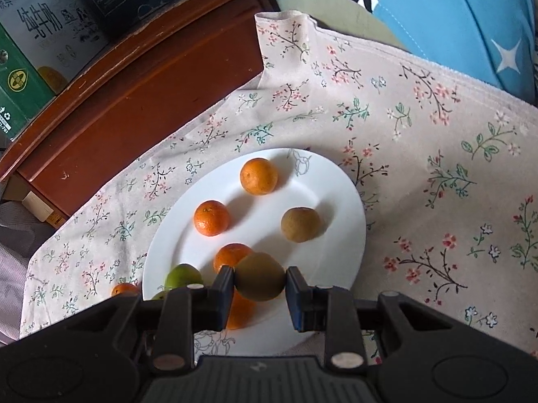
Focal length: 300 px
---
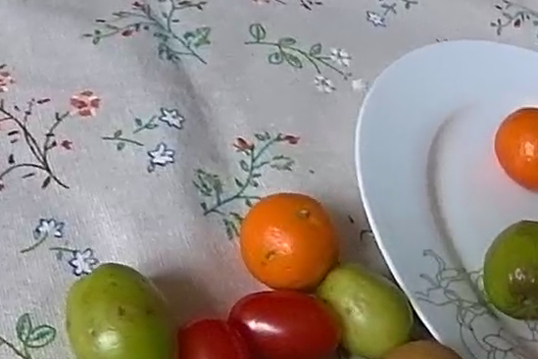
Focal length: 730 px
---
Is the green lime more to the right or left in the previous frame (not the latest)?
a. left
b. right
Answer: a.
